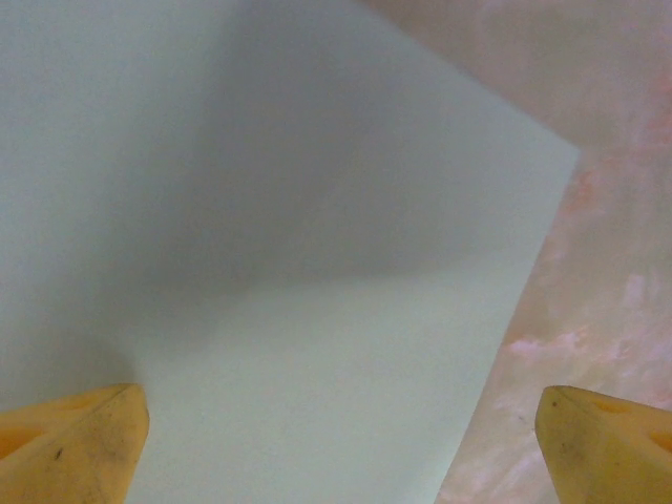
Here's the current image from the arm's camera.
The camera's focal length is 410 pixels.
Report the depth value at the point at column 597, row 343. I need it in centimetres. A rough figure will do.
about 16 centimetres

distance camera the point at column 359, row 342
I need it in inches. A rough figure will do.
about 5 inches

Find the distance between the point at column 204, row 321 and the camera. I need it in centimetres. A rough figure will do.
about 10 centimetres

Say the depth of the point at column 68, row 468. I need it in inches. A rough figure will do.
about 3 inches

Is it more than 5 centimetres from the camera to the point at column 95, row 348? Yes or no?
yes

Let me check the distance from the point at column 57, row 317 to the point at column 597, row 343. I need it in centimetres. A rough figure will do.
about 18 centimetres

